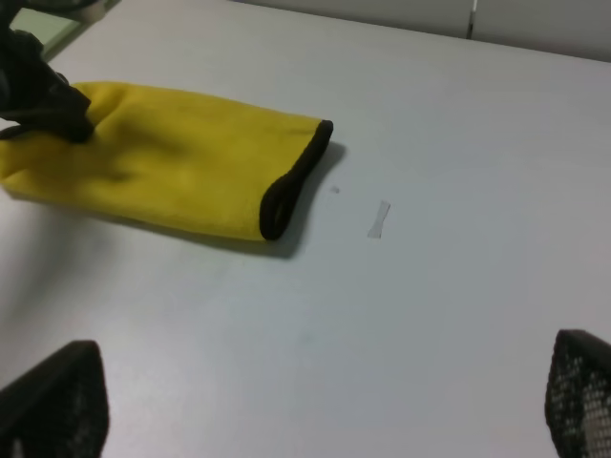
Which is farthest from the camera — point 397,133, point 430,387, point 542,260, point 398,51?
point 398,51

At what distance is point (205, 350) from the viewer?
0.427 m

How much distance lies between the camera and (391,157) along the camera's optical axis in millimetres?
557

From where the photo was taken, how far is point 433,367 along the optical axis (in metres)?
0.412

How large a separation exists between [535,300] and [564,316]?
0.023 metres

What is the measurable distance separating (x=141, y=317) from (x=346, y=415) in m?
0.173

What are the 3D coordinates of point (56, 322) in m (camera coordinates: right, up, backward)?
(-0.192, -0.071, -0.448)

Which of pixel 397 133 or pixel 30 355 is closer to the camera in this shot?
pixel 30 355

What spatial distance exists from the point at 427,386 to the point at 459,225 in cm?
15.4

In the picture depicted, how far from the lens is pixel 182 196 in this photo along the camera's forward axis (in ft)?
1.629

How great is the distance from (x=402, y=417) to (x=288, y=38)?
0.480 metres

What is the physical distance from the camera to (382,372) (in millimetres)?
411

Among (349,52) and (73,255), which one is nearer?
(73,255)

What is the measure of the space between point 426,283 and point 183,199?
0.213 meters

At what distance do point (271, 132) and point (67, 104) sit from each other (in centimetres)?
17.9

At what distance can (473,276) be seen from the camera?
46.3 centimetres

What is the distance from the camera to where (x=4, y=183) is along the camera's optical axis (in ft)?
1.719

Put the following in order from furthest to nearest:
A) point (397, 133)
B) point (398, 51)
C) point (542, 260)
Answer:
1. point (398, 51)
2. point (397, 133)
3. point (542, 260)

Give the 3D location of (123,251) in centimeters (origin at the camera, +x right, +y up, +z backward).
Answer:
(-15.5, -1.8, -49.3)

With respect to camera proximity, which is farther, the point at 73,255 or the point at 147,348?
the point at 73,255

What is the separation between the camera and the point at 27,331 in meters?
0.444

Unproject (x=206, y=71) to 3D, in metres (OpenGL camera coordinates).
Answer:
(-0.115, 0.180, -0.662)

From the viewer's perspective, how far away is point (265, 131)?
556mm
